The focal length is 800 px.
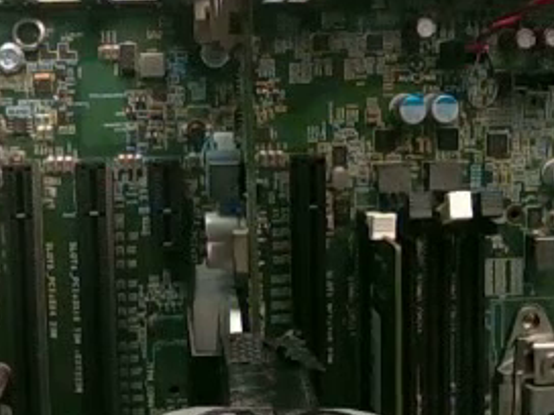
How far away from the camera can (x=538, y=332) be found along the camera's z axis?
252 millimetres

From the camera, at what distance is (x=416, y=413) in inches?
9.82

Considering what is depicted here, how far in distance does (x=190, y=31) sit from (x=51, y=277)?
0.269ft

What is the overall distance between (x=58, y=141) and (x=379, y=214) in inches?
3.68

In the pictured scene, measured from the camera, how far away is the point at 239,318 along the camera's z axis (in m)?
0.174

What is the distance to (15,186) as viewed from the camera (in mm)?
225

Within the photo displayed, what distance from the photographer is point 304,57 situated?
0.760 ft

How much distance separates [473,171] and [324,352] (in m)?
0.069

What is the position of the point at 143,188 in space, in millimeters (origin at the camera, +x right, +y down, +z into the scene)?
(-39, -6, 233)

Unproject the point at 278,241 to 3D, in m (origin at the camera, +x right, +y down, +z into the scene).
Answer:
(0.000, 0.009, 0.238)

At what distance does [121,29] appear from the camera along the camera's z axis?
0.225 metres

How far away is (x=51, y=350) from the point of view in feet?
0.776

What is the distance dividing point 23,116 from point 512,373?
16.3 cm

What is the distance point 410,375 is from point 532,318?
4.1 centimetres

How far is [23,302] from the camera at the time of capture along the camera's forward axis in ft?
0.765

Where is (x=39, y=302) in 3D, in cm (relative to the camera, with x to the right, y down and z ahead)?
(-6.9, 2.7, 23.3)

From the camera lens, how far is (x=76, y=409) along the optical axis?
0.240 meters
